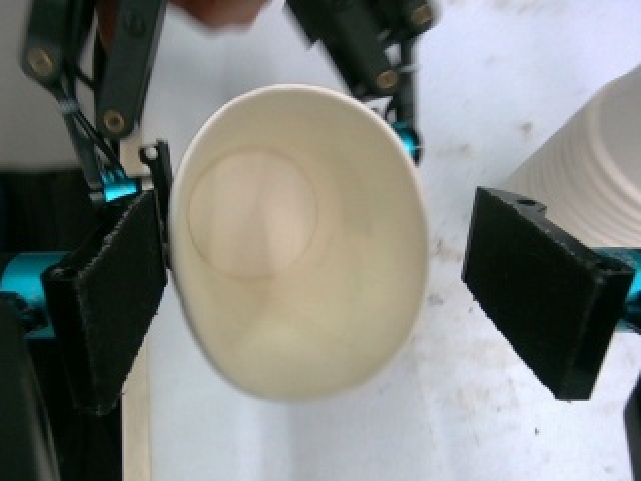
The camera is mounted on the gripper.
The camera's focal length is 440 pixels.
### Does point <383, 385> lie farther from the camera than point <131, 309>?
Yes

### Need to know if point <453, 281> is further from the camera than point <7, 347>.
Yes

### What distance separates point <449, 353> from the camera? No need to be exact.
25cm

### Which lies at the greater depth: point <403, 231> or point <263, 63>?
Point <263, 63>

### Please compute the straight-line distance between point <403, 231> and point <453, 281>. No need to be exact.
16cm

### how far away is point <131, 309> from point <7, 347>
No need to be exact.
3cm

